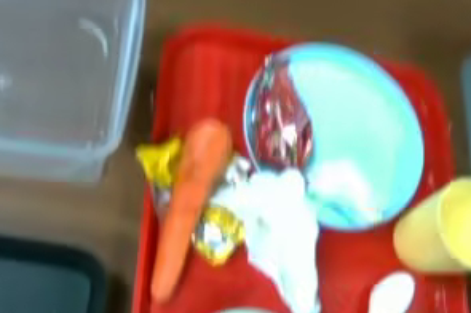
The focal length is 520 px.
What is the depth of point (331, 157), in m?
0.491
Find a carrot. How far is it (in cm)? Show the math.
Position in the image: (205, 154)
Edge pixels: (164, 300), (215, 121)
Span in pixels = sqrt((215 - 164)^2 + (300 - 121)^2) = 186 px
Actual span ≈ 14.6 cm
Depth = focal length * actual span / span in pixels = 520 * 14.6 / 186 = 40.8 cm
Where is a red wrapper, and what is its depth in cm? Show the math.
Position in the image: (283, 130)
Edge pixels: (256, 113), (305, 113)
Span in pixels = 305 - 256 = 49 px
Actual span ≈ 4.5 cm
Depth = focal length * actual span / span in pixels = 520 * 4.5 / 49 = 47.8 cm
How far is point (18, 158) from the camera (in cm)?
38.8
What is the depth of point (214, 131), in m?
0.422
